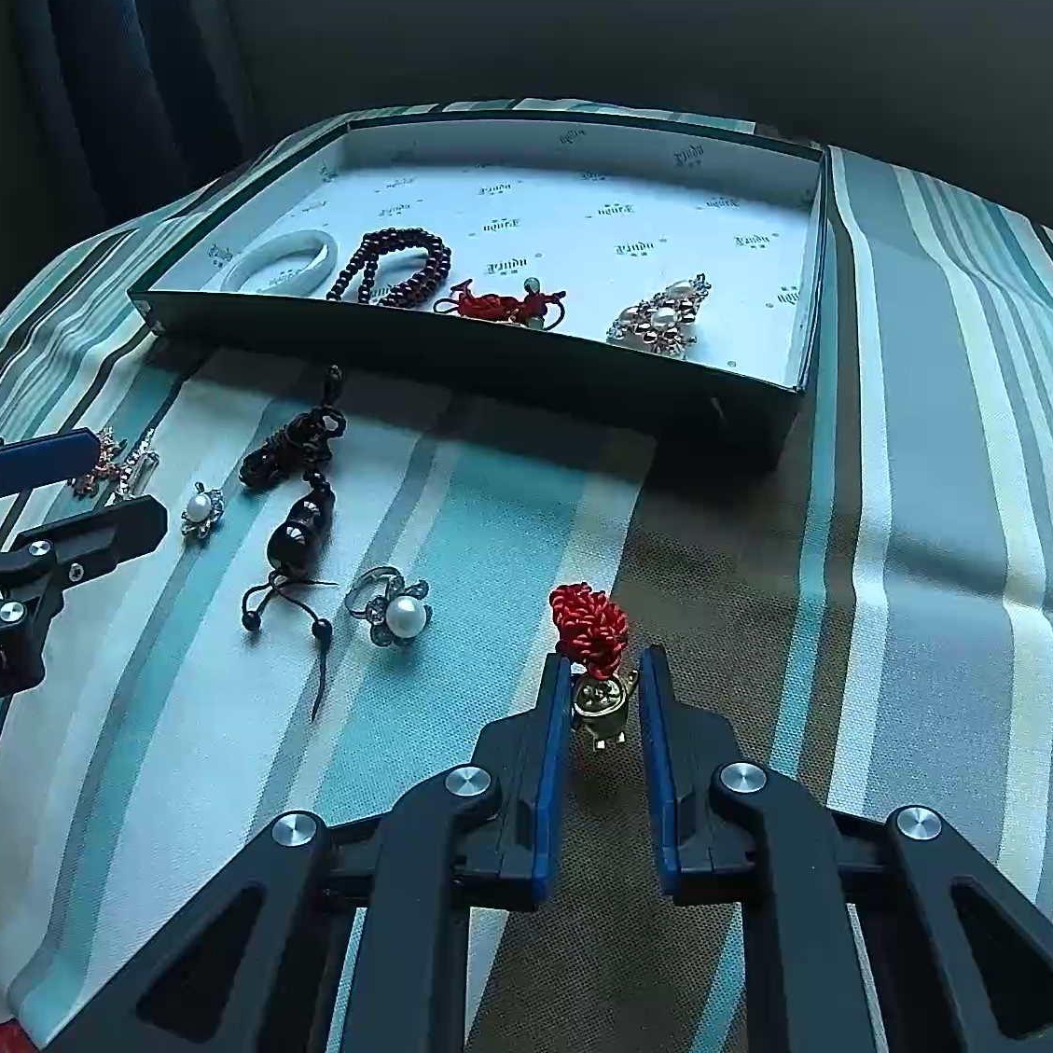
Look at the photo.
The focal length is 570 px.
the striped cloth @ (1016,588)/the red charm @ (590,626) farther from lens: striped cloth
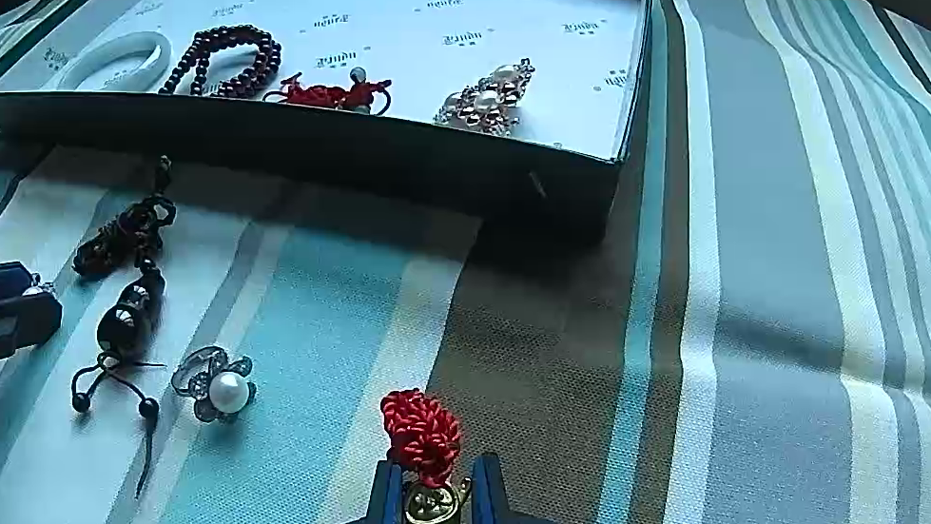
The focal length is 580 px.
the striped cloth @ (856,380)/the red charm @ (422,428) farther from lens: striped cloth
